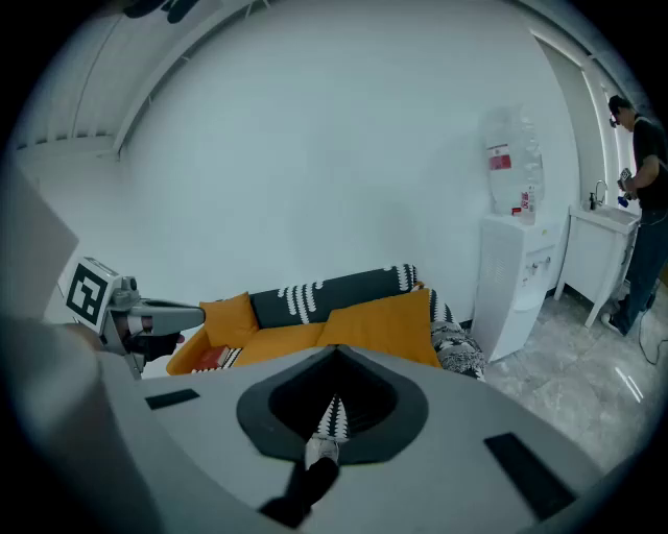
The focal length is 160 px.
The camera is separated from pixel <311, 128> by 0.628 m.
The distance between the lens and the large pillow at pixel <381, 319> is 0.579 m.
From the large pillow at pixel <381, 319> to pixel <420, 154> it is 0.770 m.
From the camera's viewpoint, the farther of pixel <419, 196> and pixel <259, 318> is pixel <259, 318>.
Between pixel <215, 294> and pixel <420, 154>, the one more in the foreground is pixel <420, 154>.
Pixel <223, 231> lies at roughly 0.919 m from the camera.
